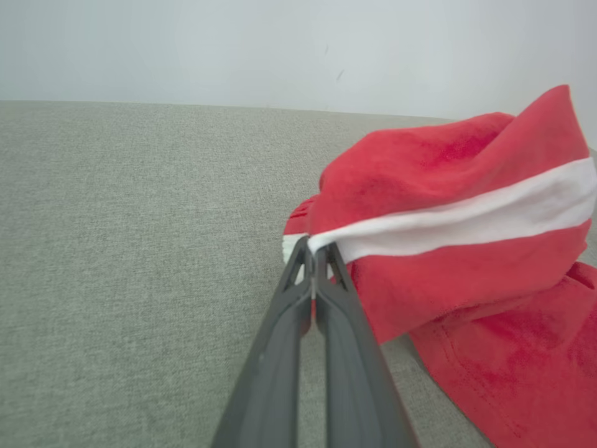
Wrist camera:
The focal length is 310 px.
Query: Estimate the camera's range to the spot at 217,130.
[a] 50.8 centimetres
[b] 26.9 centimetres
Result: [b]
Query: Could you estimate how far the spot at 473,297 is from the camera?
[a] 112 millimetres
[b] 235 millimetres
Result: [a]
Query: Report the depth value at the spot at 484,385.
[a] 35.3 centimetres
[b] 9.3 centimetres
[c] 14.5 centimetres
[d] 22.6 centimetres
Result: [c]
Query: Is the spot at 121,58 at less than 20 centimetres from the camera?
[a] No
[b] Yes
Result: [a]
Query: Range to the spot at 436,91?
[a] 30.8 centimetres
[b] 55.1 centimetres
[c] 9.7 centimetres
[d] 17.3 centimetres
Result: [b]
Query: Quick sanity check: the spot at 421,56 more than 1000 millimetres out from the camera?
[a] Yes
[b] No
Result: [b]
